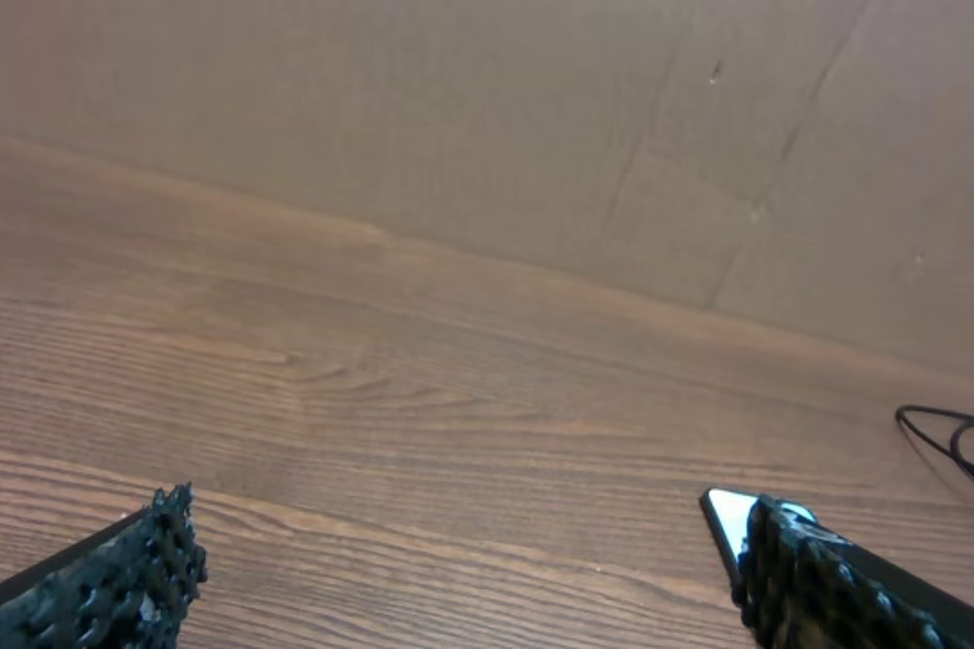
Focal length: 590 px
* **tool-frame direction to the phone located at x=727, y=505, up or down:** down
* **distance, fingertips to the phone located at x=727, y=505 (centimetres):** 32.1
